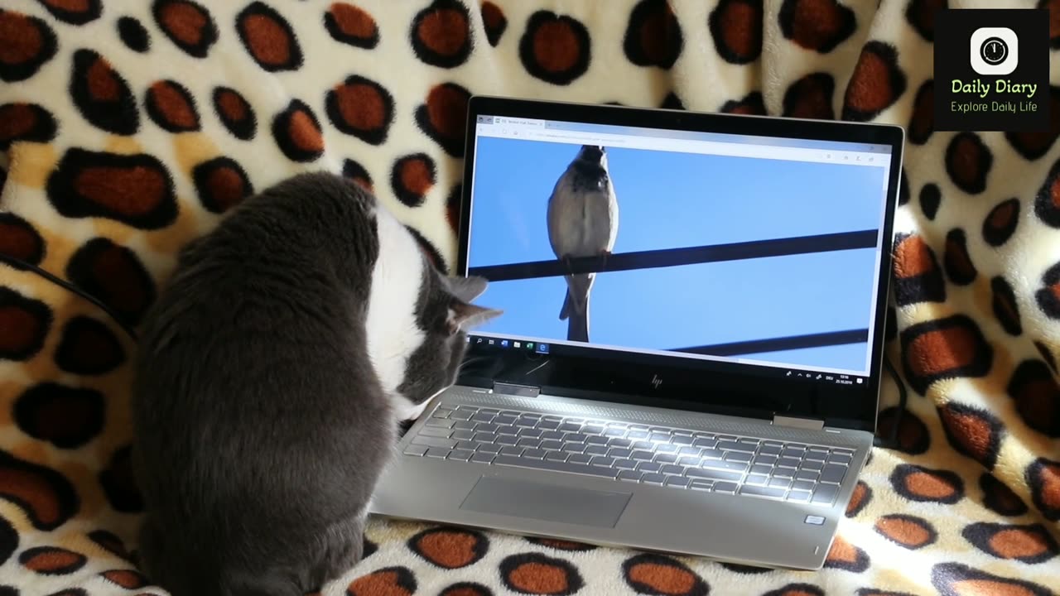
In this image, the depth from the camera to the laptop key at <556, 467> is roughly 1.30 m.
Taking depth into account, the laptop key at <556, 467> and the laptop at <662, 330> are 0.16 m apart.
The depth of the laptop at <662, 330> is 1.37 m.
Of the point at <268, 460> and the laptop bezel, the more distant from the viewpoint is the laptop bezel.
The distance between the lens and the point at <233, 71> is 1.34 m.
